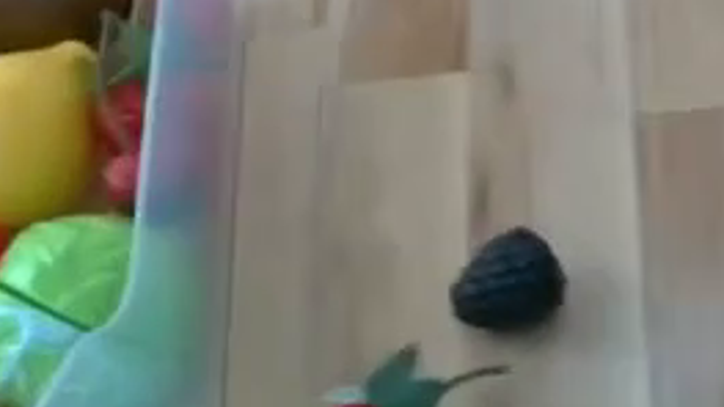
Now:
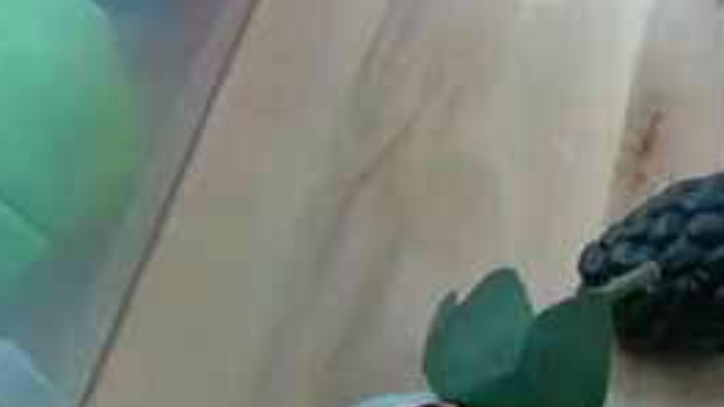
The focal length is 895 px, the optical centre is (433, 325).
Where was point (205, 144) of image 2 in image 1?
[237, 272]
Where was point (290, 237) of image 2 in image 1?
[299, 315]
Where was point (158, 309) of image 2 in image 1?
[242, 374]
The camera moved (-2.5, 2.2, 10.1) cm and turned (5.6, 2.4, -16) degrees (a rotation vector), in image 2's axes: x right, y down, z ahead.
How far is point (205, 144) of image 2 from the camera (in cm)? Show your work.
Match in image 1: (237, 272)
Lens distortion: small
With the camera's turn undone = (237, 272) rotated by (-5.6, -2.4, 16) degrees = (209, 301)
Parallax in y = 301 - 144 = 157 px
Pixels from centre = 301 - 325 = -24 px
Depth = (focal length · move down - pixels from centre · move ahead) / parallax = (895 · 2.2 - (-24) · 10.1) / 157 = (1969 - (-242.4)) / 157 = 2211.4 / 157 = 14.1 cm
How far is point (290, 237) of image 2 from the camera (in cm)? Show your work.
Match in image 1: (299, 315)
Lens distortion: small
With the camera's turn undone = (299, 315) rotated by (-5.6, -2.4, 16) degrees = (256, 360)
Parallax in y = 360 - 237 = 123 px
Pixels from centre = 360 - 325 = 35 px
Depth = (focal length · move down - pixels from centre · move ahead) / parallax = (895 · 2.2 - 35 · 10.1) / 123 = (1969 - 353.5) / 123 = 1615.5 / 123 = 13.1 cm
